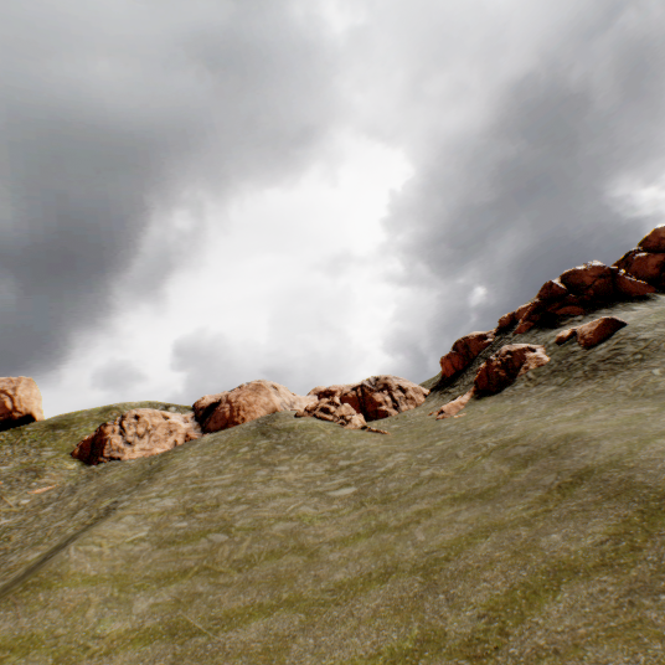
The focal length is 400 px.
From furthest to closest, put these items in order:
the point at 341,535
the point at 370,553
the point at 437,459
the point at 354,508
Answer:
1. the point at 437,459
2. the point at 354,508
3. the point at 341,535
4. the point at 370,553

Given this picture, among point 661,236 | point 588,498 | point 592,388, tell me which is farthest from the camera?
point 661,236

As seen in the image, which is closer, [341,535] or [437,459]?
[341,535]

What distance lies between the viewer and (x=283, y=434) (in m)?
32.5

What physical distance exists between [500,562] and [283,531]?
8.99 m

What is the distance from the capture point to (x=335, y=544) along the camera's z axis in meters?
13.8

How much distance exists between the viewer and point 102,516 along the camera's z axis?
2324cm

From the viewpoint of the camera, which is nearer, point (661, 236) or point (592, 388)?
point (592, 388)

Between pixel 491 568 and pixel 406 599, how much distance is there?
2099mm

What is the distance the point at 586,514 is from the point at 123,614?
12791mm

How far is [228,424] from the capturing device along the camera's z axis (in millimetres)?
45032

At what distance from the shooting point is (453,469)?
1762 cm

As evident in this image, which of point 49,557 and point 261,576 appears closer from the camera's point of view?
point 261,576

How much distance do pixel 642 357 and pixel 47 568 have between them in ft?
94.8

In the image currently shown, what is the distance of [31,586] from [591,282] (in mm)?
41851

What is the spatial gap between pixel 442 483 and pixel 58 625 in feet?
43.1

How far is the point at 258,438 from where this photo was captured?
32837 mm

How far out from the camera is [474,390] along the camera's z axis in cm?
3416

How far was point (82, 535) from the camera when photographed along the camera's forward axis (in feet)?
62.2

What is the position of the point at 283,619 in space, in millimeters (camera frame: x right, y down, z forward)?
(-1183, 6990, 10089)

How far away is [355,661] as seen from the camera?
803 cm

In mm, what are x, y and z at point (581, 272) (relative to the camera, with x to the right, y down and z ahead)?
(23256, -5653, 36438)

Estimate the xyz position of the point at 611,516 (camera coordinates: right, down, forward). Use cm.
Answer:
(631, 415, 910)
